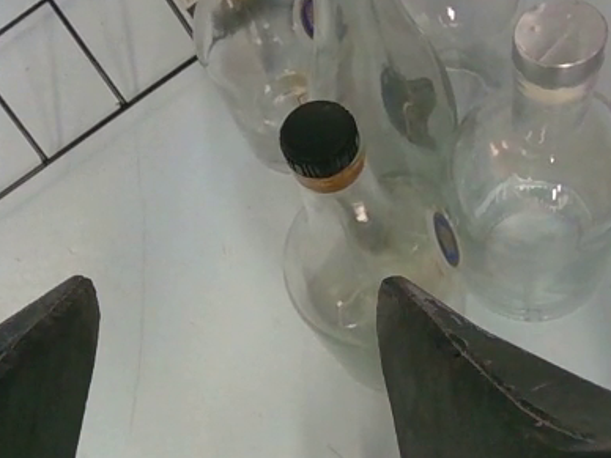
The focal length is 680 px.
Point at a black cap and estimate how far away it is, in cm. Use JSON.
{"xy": [317, 136], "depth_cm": 24.1}
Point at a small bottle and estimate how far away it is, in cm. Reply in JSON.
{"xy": [362, 238], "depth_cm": 28.7}
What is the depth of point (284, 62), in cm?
41.9
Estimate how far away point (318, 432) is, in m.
0.443
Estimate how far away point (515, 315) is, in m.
0.430
